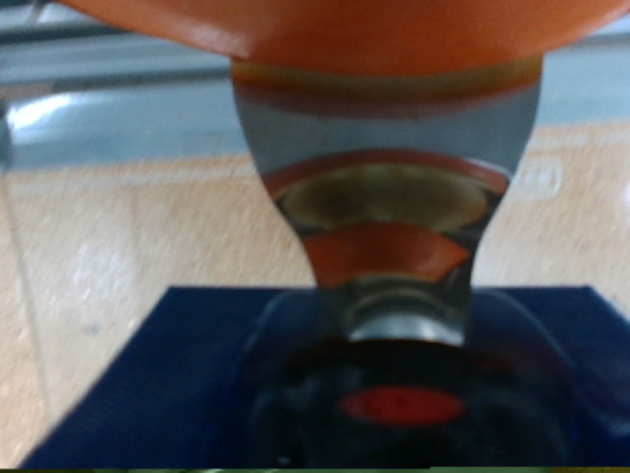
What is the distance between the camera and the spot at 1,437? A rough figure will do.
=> The depth is 26 centimetres.
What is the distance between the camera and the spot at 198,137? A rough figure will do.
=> The depth is 19 centimetres.
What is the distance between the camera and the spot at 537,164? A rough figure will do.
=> The depth is 26 centimetres.
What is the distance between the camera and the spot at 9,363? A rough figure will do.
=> The depth is 26 centimetres.
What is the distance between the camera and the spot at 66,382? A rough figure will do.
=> The depth is 26 centimetres.
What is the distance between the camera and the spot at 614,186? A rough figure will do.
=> The depth is 26 centimetres.
